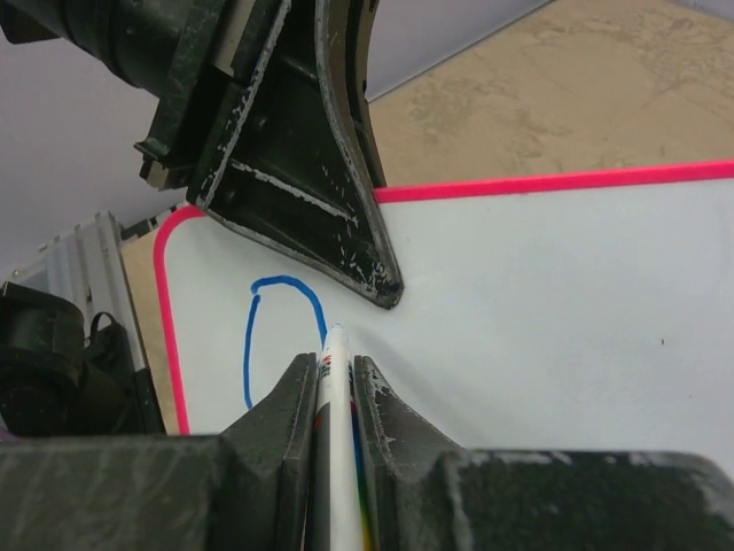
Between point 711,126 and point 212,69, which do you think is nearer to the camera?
point 212,69

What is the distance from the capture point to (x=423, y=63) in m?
0.70

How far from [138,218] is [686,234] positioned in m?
0.63

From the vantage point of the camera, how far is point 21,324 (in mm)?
322

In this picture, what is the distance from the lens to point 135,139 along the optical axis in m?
0.58

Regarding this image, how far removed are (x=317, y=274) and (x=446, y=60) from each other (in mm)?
567

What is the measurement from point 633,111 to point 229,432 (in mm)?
553

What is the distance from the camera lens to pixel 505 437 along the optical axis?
18.9cm

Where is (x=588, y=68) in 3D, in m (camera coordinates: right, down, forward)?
(0.248, -0.232, 0.569)

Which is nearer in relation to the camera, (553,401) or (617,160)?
(553,401)

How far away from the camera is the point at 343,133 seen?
16.5cm

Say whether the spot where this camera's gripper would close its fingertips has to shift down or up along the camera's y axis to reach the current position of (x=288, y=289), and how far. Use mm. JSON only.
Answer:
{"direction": "up", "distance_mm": 22}

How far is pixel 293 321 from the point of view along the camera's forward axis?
20.8 cm

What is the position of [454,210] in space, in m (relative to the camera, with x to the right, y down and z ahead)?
(0.031, -0.023, 0.181)

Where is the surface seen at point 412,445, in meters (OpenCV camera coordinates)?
(0.007, 0.027, 0.080)

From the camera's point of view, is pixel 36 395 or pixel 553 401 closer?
pixel 553 401

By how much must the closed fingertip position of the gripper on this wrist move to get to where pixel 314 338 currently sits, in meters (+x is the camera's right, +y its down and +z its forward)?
(-0.013, -0.002, 0.059)

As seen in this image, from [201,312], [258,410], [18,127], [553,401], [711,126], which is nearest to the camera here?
[258,410]

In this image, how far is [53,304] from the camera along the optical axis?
348 millimetres

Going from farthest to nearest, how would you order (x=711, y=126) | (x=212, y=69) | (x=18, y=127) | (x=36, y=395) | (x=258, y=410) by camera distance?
1. (x=18, y=127)
2. (x=711, y=126)
3. (x=36, y=395)
4. (x=212, y=69)
5. (x=258, y=410)

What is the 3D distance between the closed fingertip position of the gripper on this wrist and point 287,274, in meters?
0.07

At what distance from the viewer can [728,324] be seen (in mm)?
164

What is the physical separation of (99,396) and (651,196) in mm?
393

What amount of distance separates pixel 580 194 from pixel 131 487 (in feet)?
0.55

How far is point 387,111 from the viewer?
621 millimetres

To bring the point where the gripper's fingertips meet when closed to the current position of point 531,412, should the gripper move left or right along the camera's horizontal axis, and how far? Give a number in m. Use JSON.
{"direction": "right", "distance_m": 0.069}

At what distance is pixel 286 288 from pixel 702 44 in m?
0.57
